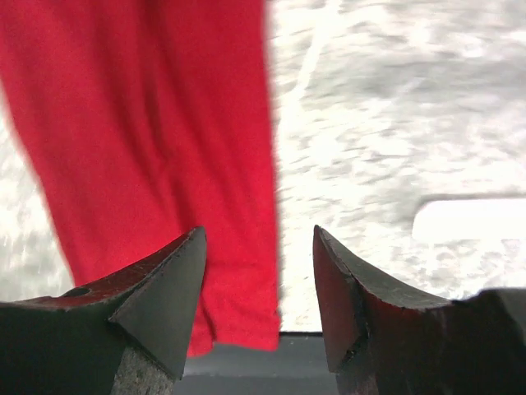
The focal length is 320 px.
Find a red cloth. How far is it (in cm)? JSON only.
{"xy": [137, 98], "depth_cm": 26.5}
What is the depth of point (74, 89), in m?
0.265
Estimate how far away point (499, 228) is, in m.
0.284
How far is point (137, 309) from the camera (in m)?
0.077
